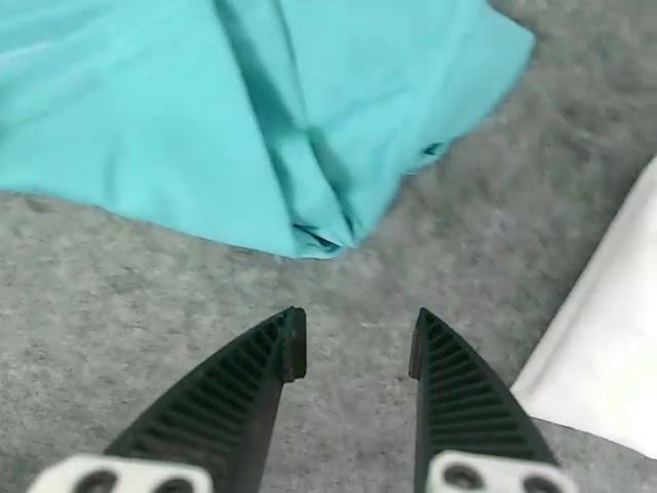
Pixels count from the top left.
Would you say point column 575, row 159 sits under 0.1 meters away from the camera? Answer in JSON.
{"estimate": false}

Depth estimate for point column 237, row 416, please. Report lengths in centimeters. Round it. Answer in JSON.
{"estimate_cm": 9}

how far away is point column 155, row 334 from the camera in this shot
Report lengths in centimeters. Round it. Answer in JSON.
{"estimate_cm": 20}

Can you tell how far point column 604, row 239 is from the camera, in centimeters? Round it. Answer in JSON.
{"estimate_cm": 20}

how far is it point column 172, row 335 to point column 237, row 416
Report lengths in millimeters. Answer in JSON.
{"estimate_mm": 125}

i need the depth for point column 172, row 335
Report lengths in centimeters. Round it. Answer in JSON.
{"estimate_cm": 21}

